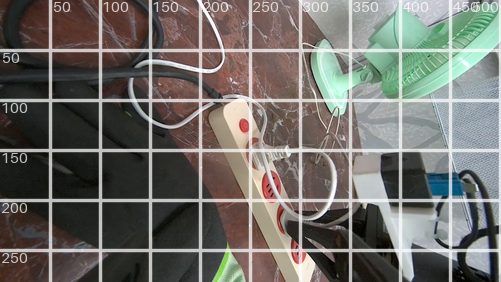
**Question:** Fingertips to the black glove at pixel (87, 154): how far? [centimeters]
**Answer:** Estimated at 12 centimeters.

